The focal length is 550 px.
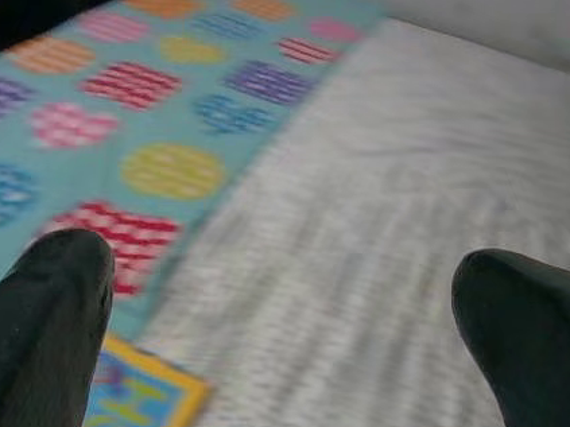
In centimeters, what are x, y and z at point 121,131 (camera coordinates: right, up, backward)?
(-22.5, 11.3, -75.0)

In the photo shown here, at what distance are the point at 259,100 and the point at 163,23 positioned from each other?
11.91 inches

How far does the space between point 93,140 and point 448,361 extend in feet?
1.678

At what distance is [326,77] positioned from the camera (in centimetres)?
101.9

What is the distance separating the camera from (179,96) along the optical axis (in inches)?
33.77

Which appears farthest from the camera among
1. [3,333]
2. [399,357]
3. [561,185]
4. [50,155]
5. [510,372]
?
[561,185]

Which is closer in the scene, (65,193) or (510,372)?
(510,372)

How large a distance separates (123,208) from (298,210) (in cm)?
21.5

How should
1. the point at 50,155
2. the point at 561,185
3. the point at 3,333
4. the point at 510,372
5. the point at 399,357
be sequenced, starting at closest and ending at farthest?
1. the point at 3,333
2. the point at 510,372
3. the point at 399,357
4. the point at 50,155
5. the point at 561,185

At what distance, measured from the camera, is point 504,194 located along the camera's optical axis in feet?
2.710

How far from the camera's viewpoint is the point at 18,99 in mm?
760

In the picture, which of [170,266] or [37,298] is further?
[170,266]

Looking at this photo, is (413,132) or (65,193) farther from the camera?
(413,132)

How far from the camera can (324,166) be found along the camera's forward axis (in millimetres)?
789

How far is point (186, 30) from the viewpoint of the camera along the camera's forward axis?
1.044 metres

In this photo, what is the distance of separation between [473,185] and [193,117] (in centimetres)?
42.6

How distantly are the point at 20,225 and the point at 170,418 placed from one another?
280 mm

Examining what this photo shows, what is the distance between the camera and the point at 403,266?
65.1cm

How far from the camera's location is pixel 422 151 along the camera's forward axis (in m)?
0.876

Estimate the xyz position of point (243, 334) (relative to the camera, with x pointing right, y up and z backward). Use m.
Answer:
(-0.041, -0.118, -0.526)

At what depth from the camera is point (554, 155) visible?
3.145 ft

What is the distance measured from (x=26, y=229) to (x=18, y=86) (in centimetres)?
31.7

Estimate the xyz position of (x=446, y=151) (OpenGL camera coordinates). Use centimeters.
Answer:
(25.5, 9.7, -89.1)
